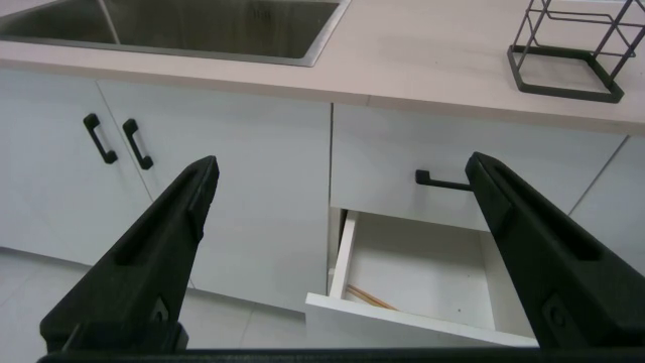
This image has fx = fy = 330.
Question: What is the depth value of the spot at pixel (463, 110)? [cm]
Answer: That's 41.4 centimeters.

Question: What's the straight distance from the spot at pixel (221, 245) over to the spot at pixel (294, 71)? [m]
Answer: 0.453 meters or so.

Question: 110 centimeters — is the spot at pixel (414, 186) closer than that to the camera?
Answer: Yes.

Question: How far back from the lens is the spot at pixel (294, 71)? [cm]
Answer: It's 48.4 centimeters away.

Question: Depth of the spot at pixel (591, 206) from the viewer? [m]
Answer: It's roughly 0.492 meters from the lens.

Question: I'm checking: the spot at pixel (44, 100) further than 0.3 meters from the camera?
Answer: Yes.

